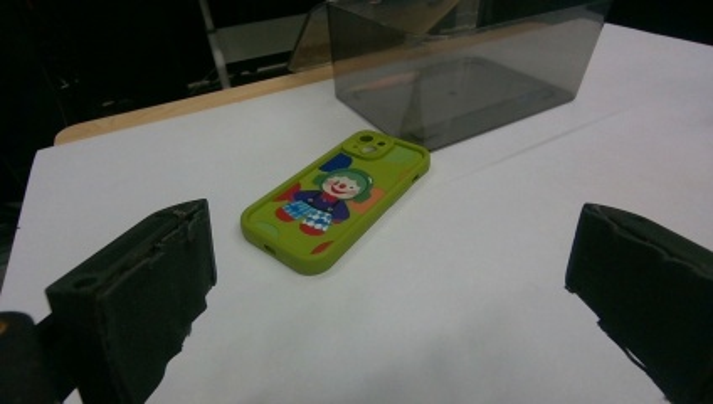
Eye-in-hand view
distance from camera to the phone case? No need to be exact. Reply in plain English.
Maybe 0.26 m.
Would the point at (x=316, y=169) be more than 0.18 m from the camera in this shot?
Yes
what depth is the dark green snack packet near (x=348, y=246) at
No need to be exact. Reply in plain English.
I can't spot any dark green snack packet.
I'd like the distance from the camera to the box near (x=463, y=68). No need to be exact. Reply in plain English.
Roughly 0.28 m from the viewpoint.
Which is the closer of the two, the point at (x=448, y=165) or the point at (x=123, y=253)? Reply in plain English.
That would be the point at (x=123, y=253).
